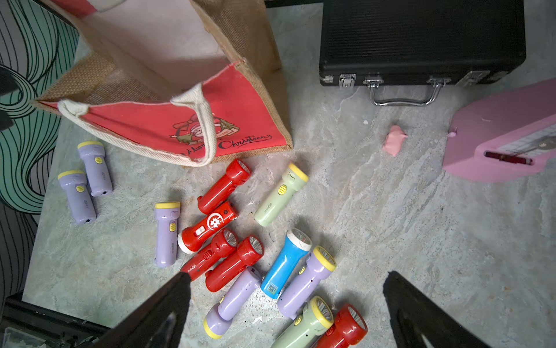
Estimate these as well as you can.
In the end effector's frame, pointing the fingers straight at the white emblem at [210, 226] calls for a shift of 14.2 cm to the left and 17.0 cm down.
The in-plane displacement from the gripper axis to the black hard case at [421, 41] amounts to 22.3 cm to the right and 12.3 cm up.
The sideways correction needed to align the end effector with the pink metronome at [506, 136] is 27.6 cm to the right.
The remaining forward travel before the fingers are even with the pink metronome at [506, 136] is 17.4 cm.
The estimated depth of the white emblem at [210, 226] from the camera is 38.0 cm.
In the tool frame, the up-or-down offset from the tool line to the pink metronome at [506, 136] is 1.7 cm up.
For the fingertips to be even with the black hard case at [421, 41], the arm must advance 31.2 cm.
